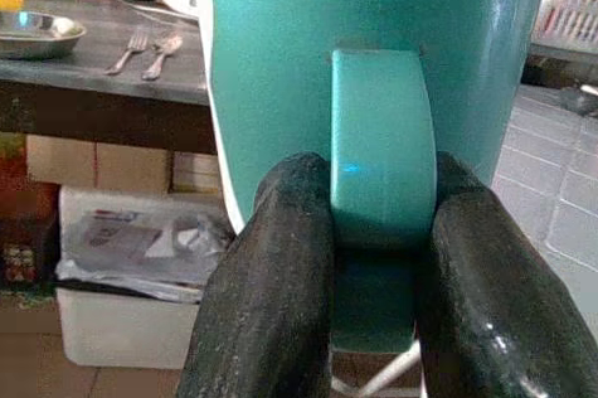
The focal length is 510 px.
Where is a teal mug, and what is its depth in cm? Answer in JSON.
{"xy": [377, 51], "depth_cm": 8.6}
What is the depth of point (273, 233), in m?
0.07
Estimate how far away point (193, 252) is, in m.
1.05
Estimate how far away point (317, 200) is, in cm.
7.3
